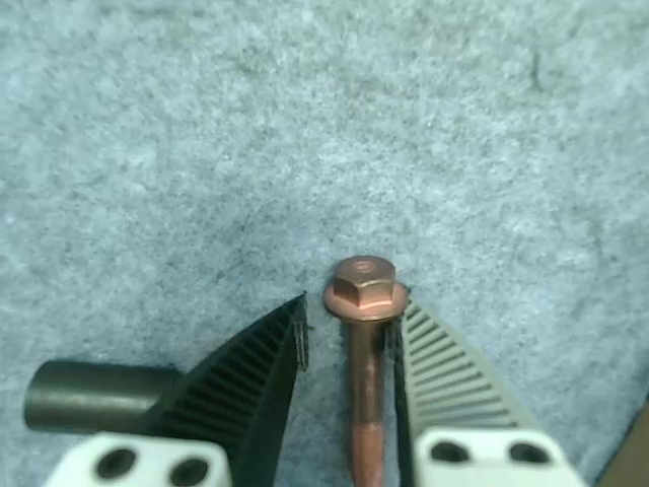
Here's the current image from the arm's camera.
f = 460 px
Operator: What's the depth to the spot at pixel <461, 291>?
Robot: Somewhere near 12.2 cm.
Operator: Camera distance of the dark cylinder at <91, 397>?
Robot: Looks like 11.2 cm.
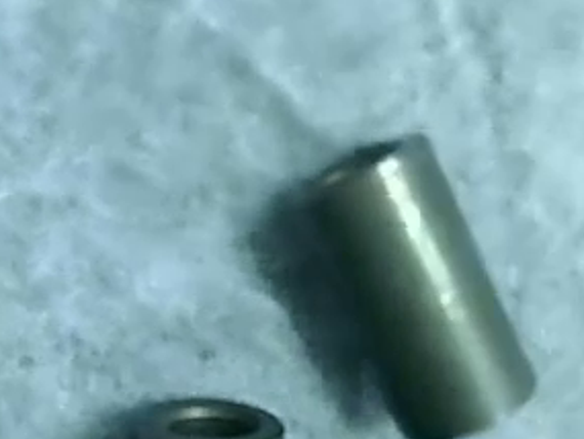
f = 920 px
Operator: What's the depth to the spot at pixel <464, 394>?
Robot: Somewhere near 10.5 cm.
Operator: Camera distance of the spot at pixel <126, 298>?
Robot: Looks like 11.2 cm.
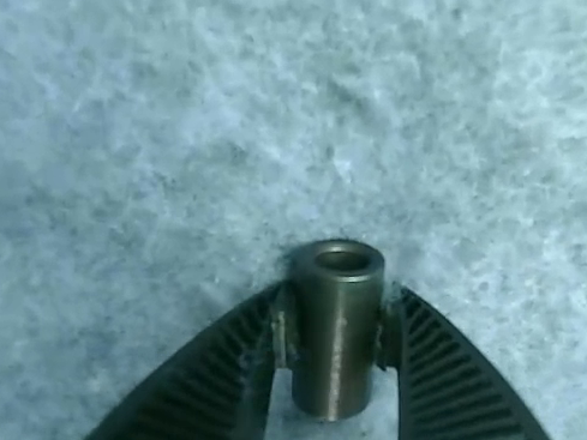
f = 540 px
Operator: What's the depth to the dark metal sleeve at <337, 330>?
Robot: Somewhere near 10.8 cm.
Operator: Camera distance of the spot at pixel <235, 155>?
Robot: Looks like 11.0 cm.
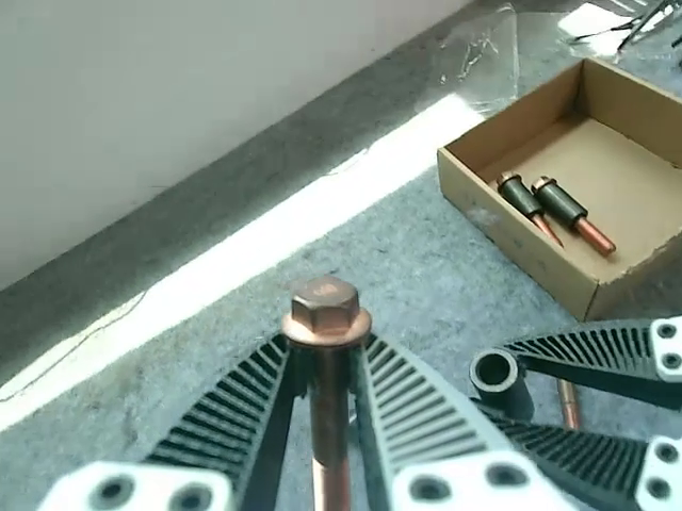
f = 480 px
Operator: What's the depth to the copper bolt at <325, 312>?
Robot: Somewhere near 11.3 cm.
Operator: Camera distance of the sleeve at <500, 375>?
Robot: Looks like 18.5 cm.
